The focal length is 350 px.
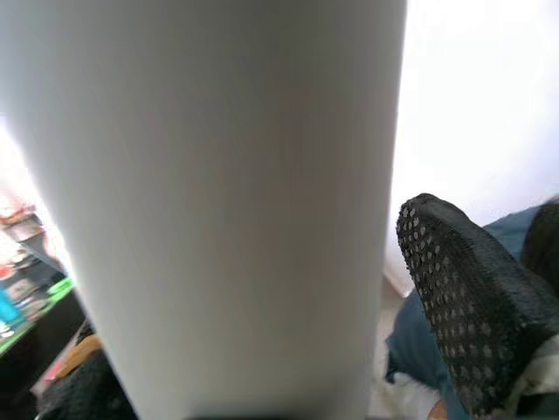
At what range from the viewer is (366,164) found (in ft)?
0.202

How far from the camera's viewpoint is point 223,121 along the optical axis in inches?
2.06

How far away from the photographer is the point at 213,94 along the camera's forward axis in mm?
51

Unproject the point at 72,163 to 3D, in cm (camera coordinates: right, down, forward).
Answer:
(-3.3, -0.7, 5.6)

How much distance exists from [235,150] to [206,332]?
1.27 inches

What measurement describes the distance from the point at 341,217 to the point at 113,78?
0.042 metres

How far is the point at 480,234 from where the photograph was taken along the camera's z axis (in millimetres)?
71

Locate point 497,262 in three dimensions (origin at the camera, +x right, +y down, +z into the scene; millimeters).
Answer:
(40, 11, 63)

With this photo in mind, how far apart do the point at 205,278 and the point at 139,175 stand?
2.0cm

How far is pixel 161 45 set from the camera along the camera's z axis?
48mm

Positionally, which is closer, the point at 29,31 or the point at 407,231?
the point at 29,31

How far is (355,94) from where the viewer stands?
55 millimetres

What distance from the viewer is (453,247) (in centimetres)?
7.1

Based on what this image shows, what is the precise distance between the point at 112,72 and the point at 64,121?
0.011 metres

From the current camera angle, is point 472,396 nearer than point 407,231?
Yes

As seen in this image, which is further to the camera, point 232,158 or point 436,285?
point 436,285

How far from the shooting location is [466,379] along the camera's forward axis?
0.211 feet

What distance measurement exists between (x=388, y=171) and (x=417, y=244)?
0.093ft

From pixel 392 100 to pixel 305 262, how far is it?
3.3 centimetres

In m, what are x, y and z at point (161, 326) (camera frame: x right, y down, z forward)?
(-0.021, 0.021, 0.062)

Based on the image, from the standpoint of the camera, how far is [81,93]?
0.172ft
